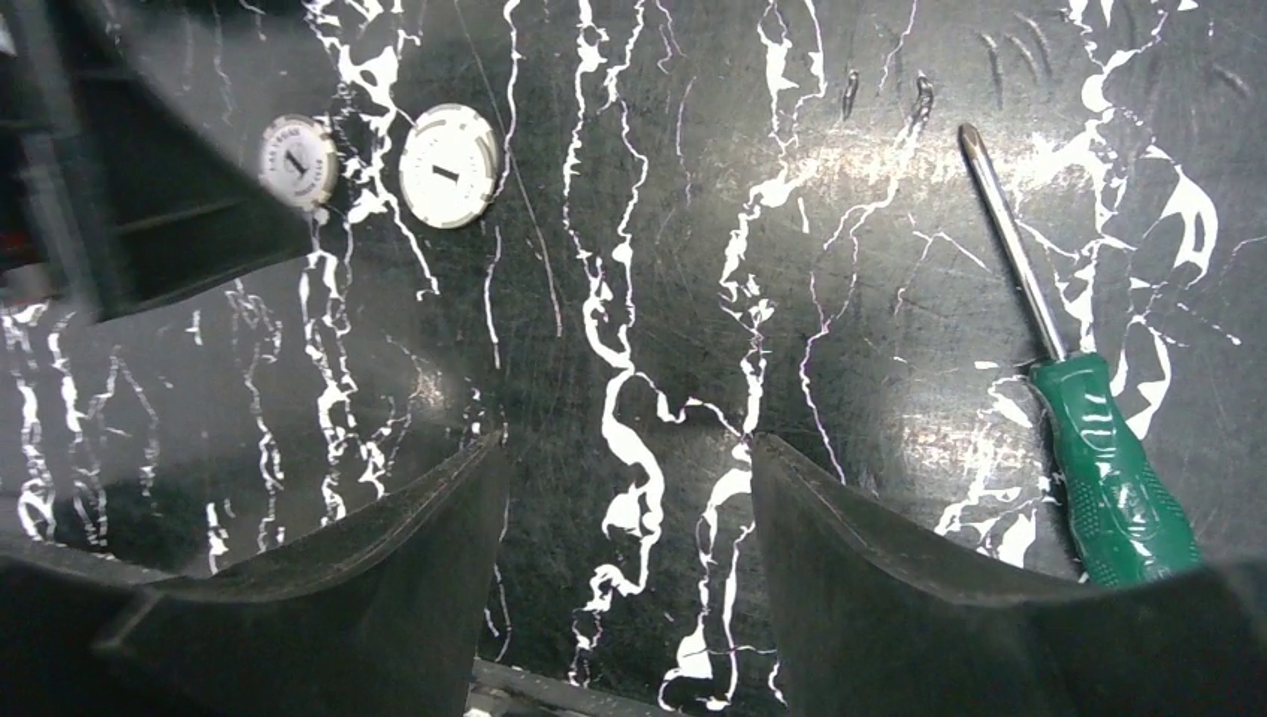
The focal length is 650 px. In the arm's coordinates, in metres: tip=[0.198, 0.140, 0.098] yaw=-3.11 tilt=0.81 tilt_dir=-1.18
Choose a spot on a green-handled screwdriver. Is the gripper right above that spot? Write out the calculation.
Green-handled screwdriver: pixel (1128, 522)
Spot straight below the gripper: (708, 389)
Offset right in the picture ≈ 0.122 m
Offset up in the picture ≈ -0.027 m
Picture right, in the arm's axes = (cos(yaw), sin(yaw)) = (cos(-3.11), sin(-3.11)) = (-1.000, -0.032)
Picture up, in the arm's axes = (-sin(yaw), cos(yaw)) = (0.032, -1.000)
Move = offset right × picture right + offset up × picture up = 0.122 × (-1.000, -0.032) + (-0.027) × (0.032, -1.000) = (-0.123, 0.023) m
New position = tip + move = (0.198, 0.140) + (-0.123, 0.023) = (0.075, 0.163) m
Length of the move = √((-0.123)² + 0.023²) = 0.125 m
Lined up (within 0.02 m)? 0.125 ≥ 0.02, so no
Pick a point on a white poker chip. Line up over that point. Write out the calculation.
White poker chip: pixel (450, 157)
Spot straight below the gripper: (708, 389)
Offset right in the picture ≈ -0.097 m
Offset up in the picture ≈ 0.084 m
Picture right, in the arm's axes = (cos(yaw), sin(yaw)) = (cos(-3.11), sin(-3.11)) = (-1.000, -0.032)
Picture up, in the arm's axes = (-sin(yaw), cos(yaw)) = (0.032, -1.000)
Move = offset right × picture right + offset up × picture up = -0.097 × (-1.000, -0.032) + 0.084 × (0.032, -1.000) = (0.100, -0.081) m
New position = tip + move = (0.198, 0.140) + (0.100, -0.081) = (0.298, 0.059) m
Length of the move = √(0.100² + (-0.081)²) = 0.129 m
Lined up to begin with (within 0.02 m)? 0.129 ≥ 0.02, so no
